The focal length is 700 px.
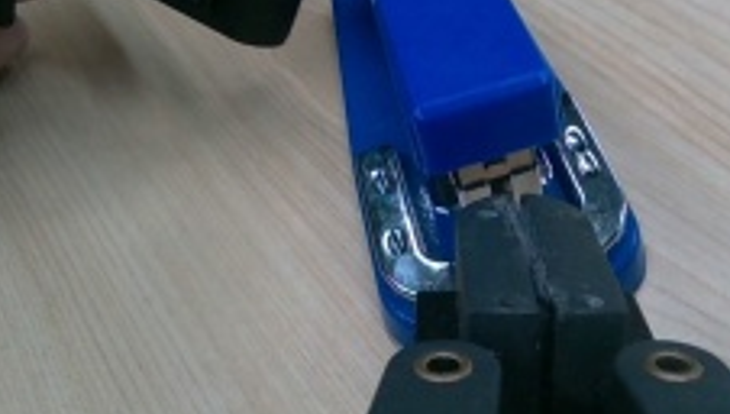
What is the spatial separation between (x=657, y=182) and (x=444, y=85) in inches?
2.50

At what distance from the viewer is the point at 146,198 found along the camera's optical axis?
0.20 metres

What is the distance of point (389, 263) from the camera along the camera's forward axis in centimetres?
14.8

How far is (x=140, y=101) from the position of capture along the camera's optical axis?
22.7 cm

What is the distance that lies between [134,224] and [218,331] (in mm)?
46

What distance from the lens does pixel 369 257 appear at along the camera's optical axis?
16.7 centimetres

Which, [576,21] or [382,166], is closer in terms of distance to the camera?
[382,166]

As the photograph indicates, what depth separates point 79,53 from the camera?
253 mm

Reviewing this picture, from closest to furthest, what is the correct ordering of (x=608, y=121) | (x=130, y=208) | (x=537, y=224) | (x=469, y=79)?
(x=537, y=224)
(x=469, y=79)
(x=608, y=121)
(x=130, y=208)

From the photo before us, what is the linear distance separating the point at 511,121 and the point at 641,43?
0.273 feet

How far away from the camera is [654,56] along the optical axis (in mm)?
185

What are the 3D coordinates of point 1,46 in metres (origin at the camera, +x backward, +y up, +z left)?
(-0.231, 0.049, 0.109)

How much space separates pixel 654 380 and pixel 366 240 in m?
0.11

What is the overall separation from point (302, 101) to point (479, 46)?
0.275 ft

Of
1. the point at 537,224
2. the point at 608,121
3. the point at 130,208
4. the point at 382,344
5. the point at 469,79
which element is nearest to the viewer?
the point at 537,224

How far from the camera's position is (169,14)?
25.6 cm

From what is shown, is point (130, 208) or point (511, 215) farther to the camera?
point (130, 208)

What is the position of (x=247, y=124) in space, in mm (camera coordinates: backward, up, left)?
(-208, 24, 33)

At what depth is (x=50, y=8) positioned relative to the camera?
278mm

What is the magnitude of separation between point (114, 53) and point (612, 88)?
0.538 ft

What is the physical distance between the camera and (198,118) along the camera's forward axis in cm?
21.6

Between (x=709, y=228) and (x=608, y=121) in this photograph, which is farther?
(x=608, y=121)

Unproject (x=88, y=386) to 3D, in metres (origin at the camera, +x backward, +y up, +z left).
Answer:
(-0.166, -0.040, 0.061)
